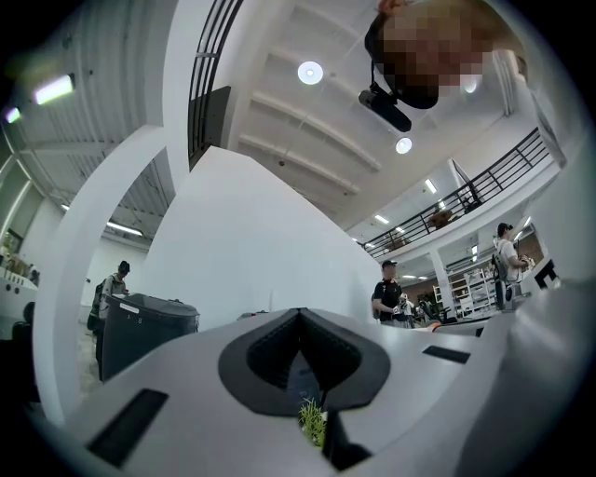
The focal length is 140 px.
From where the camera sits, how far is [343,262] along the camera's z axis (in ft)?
7.862

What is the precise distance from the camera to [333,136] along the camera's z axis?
160.26 inches

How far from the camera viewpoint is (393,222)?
21.332ft

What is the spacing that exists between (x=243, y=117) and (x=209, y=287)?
15.669 feet

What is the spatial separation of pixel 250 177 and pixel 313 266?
1776mm

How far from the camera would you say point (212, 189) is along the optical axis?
1754 millimetres

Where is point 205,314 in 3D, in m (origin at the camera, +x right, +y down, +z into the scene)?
(-0.908, 0.732, 1.153)

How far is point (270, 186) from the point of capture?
7.600 feet

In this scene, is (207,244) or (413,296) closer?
(207,244)

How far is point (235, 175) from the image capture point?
2.046 metres

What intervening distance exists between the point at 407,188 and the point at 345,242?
4.303 meters

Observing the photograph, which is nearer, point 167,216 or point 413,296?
point 167,216

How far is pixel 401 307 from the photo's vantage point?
1.452 meters

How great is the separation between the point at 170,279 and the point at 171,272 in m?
0.078

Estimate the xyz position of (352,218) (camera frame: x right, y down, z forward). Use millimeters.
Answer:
(2711, -1081, 6642)

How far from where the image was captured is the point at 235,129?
3.148 metres

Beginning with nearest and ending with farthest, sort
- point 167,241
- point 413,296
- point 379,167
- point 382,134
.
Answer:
point 167,241 < point 382,134 < point 379,167 < point 413,296
